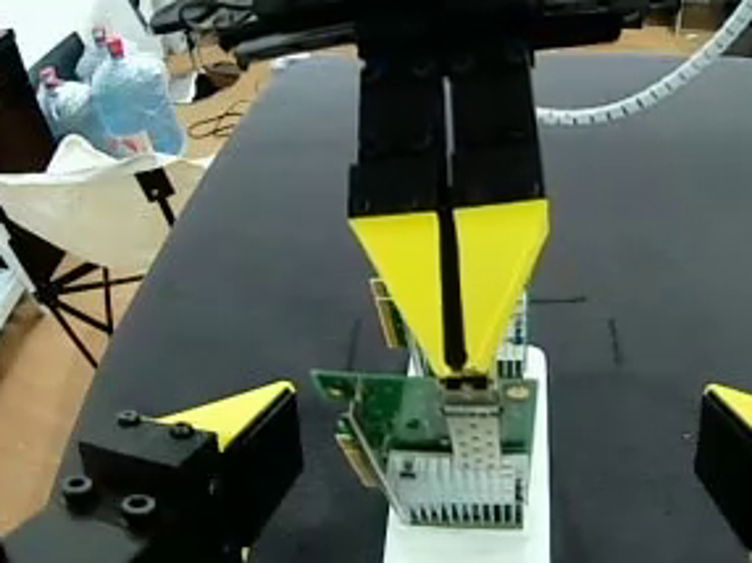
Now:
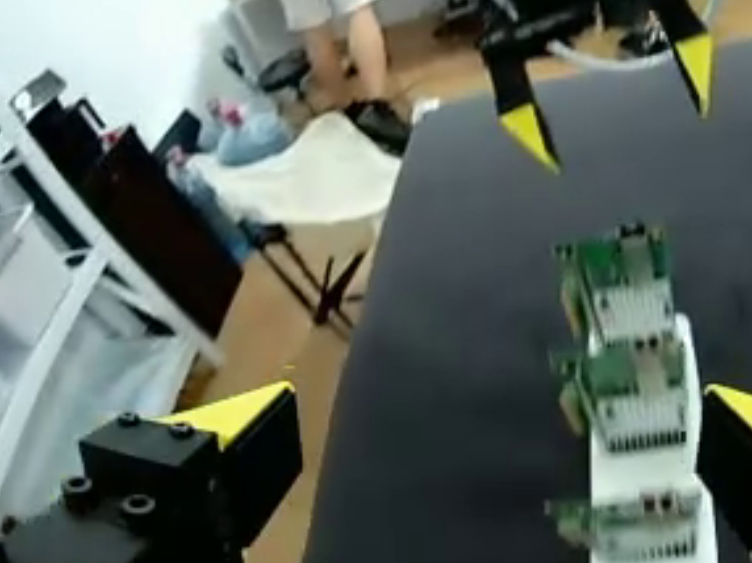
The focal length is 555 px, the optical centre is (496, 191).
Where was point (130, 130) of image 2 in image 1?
[9, 35]
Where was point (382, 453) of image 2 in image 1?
hidden
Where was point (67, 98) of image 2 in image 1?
out of view
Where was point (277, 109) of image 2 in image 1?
[163, 52]
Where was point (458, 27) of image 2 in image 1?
hidden
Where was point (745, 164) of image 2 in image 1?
[645, 183]
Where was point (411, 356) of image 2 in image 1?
[192, 336]
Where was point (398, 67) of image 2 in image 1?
hidden
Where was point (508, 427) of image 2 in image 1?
hidden
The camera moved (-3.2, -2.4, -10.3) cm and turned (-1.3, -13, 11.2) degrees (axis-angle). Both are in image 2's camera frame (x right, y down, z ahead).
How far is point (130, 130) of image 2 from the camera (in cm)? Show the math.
Match in image 1: (9, 35)
Lens distortion: too large to triangulate
Estimated depth ≈ 147.0 cm
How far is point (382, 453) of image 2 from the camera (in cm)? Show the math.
Match in image 1: hidden, so can't triangulate
Estimated depth ≈ 40.2 cm
